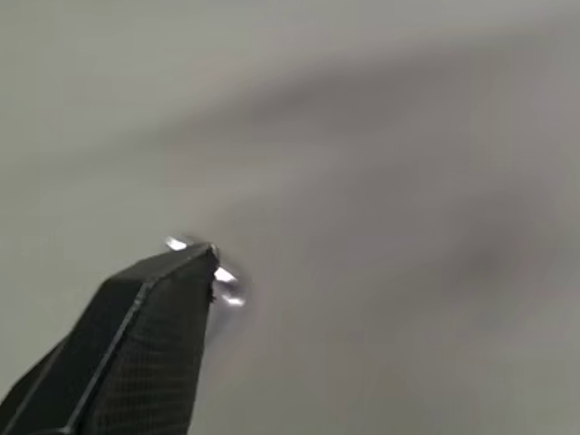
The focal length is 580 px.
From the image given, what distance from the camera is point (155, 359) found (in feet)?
0.248

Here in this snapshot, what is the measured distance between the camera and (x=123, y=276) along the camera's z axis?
0.258 feet

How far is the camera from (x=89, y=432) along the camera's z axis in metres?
0.060

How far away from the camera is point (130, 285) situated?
0.247 ft
